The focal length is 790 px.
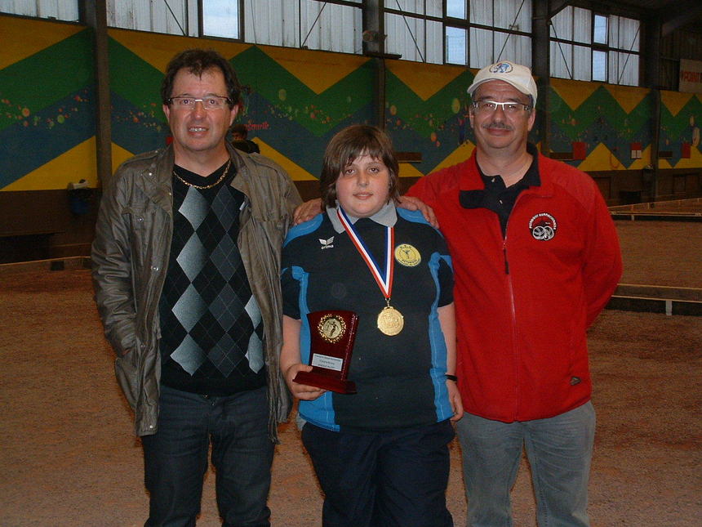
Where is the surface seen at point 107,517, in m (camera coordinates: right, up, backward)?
(-1.03, -1.07, -3.32)

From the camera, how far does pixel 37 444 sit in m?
4.20

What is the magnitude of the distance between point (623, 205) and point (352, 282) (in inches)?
908

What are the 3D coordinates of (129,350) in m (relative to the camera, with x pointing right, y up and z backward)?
(-0.65, -0.25, -2.29)

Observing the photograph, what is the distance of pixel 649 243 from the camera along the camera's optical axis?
1327 cm

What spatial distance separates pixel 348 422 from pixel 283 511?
1.38 metres

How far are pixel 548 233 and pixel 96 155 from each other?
40.1 feet

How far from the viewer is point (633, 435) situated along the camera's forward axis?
4238 mm

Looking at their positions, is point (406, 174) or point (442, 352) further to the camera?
point (406, 174)

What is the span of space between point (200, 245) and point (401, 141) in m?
16.8

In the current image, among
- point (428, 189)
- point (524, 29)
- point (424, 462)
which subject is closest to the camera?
point (424, 462)

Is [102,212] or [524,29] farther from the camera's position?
[524,29]

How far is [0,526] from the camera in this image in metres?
3.26

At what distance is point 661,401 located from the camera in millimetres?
4809

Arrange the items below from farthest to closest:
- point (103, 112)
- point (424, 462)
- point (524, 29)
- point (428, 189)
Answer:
point (524, 29) > point (103, 112) > point (428, 189) > point (424, 462)

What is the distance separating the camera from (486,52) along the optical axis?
820 inches

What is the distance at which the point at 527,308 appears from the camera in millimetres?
2312

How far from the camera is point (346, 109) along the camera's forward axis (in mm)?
17594

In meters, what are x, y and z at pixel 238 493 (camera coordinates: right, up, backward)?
(-0.34, -0.69, -2.37)

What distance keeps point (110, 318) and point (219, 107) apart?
694 mm

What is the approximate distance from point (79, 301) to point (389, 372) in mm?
6815

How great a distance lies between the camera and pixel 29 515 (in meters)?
3.35

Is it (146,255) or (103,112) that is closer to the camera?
(146,255)
